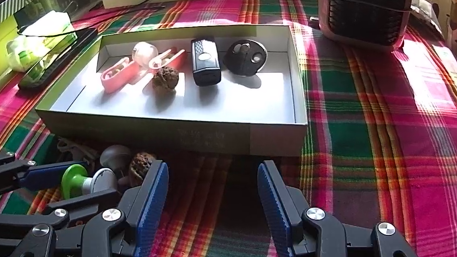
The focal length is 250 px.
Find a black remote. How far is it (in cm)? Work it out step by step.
Position in the image: (206, 71)
Edges: (192, 63), (218, 61)
Apparent size = sqrt((218 - 192)^2 + (63 - 61)^2) = 26 px
True size ≈ 2.6 cm
Depth = focal length * true size / apparent size = 250 * 2.6 / 26 = 25.0 cm
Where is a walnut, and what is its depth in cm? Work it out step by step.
Position in the image: (166, 79)
Edges: (165, 66), (165, 93)
Apparent size = 93 - 66 = 27 px
True size ≈ 2.6 cm
Depth = focal length * true size / apparent size = 250 * 2.6 / 27 = 24.1 cm
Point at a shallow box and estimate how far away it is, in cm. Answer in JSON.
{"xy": [256, 115], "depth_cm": 20.9}
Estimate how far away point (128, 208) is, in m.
0.081
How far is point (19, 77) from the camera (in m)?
0.350
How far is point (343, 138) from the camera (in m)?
0.178
